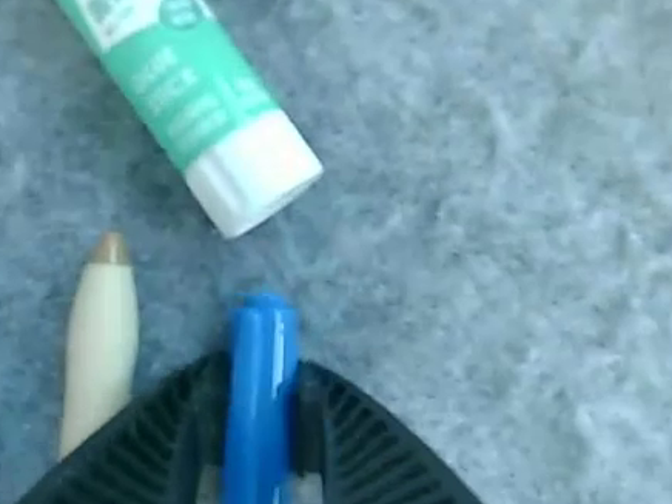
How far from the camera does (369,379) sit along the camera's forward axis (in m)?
0.126

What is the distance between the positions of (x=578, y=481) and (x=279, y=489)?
58 mm

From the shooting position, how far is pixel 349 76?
13.1 cm

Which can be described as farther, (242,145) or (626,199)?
(626,199)

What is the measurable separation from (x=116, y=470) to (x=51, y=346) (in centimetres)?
3.3

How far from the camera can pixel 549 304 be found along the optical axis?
13.4 centimetres

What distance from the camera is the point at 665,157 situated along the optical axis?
14.1cm

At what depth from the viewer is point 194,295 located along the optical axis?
0.400 feet

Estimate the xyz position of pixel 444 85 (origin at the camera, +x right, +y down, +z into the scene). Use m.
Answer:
(0.021, -0.032, 0.134)

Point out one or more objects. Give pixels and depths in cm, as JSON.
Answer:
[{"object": "glue stick", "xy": [153, 53], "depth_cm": 11.0}, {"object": "blue pen", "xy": [261, 341], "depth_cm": 11.2}]

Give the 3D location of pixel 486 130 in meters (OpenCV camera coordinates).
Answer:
(0.029, -0.023, 0.135)

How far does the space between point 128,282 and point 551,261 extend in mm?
79

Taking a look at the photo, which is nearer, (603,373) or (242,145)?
(242,145)

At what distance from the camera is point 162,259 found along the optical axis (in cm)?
12.1

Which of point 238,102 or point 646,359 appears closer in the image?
point 238,102

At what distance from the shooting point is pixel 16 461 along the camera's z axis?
0.374 feet

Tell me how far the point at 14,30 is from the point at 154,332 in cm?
5.9

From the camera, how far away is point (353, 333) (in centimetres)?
12.7
